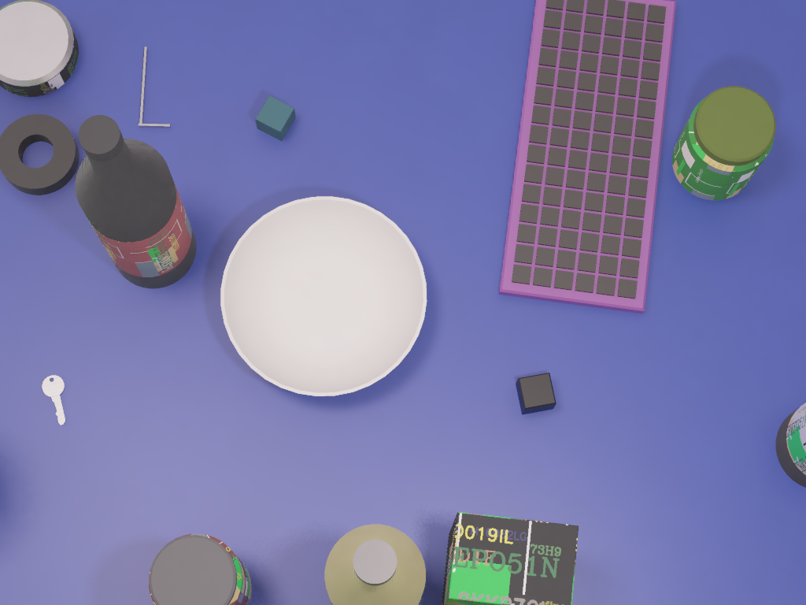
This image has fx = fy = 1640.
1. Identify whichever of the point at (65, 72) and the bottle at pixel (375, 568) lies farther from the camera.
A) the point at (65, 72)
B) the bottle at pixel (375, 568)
A
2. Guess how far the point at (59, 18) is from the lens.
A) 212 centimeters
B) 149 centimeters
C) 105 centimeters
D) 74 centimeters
B
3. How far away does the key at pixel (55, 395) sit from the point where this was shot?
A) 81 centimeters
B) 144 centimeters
B
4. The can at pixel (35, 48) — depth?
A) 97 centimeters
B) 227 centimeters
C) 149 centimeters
C
